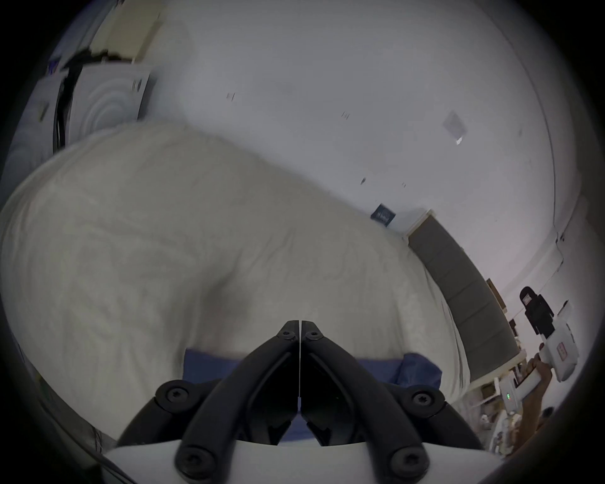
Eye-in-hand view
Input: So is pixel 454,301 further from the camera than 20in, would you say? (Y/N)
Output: Y
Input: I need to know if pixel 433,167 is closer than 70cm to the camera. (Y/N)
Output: N
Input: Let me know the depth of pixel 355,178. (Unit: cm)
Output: 109.2
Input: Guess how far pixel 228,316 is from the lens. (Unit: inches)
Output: 10.9
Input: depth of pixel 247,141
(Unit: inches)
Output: 37.1
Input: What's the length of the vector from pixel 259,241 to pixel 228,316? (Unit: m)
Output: 0.210
